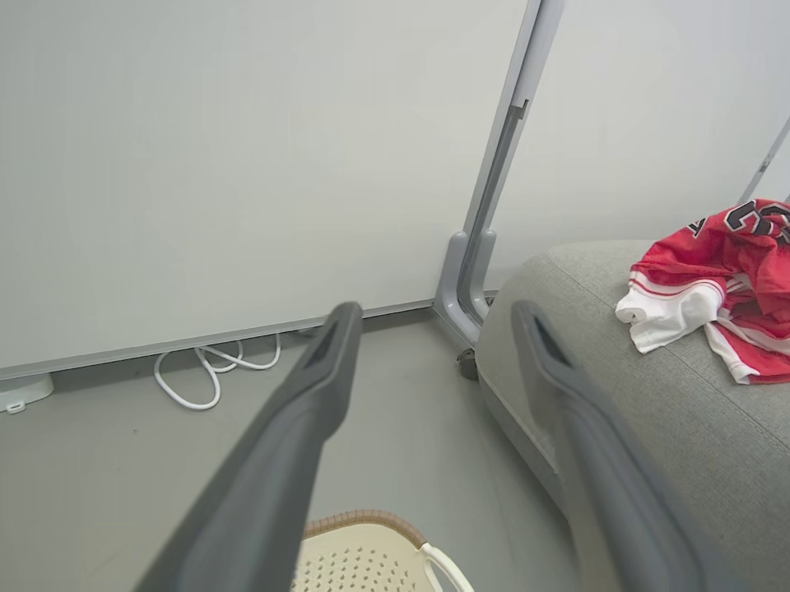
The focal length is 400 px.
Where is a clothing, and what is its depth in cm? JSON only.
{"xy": [743, 276], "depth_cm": 42.6}
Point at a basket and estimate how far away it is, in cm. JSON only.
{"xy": [367, 553], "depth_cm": 39.5}
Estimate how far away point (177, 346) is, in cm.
61.6
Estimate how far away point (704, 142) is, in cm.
107.6
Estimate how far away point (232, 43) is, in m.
0.453
